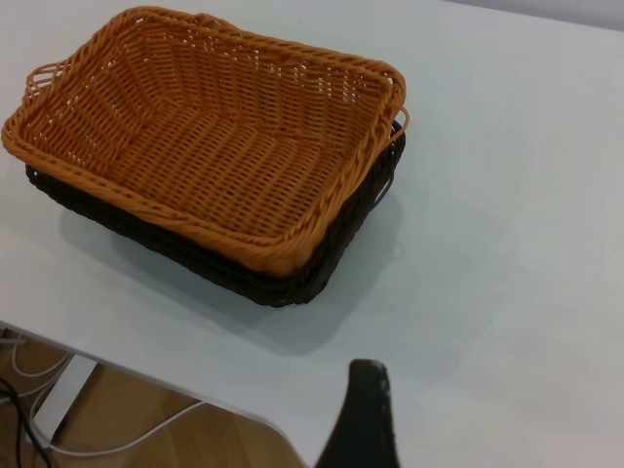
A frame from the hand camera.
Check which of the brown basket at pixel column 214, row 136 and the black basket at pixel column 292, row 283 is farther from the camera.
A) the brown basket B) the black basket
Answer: A
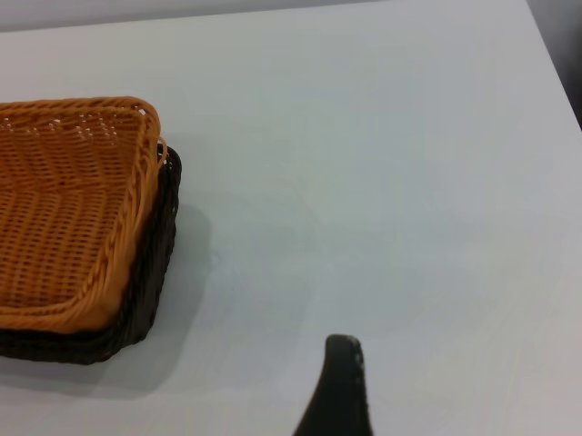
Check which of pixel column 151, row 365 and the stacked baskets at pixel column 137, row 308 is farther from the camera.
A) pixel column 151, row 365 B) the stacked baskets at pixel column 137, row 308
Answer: A
